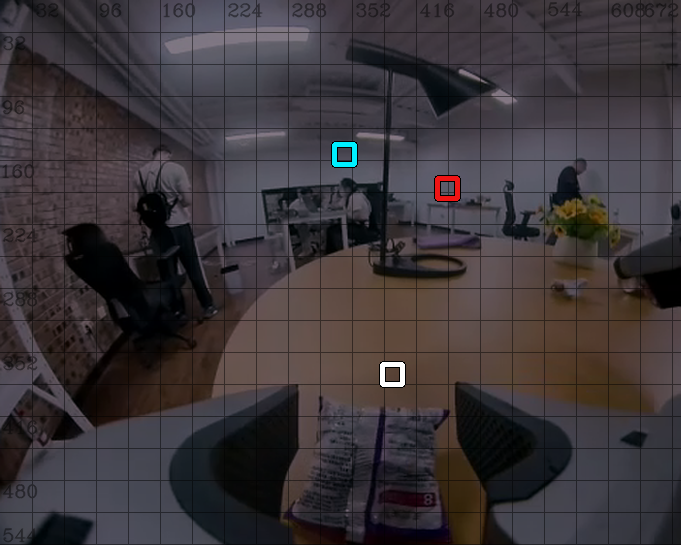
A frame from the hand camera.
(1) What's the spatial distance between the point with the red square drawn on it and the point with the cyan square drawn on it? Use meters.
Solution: About 2.96 metres
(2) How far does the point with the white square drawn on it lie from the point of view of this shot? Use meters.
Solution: About 0.21 metres
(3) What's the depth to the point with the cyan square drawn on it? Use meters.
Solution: About 5.59 metres
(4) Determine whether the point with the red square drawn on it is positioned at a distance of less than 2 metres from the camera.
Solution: No
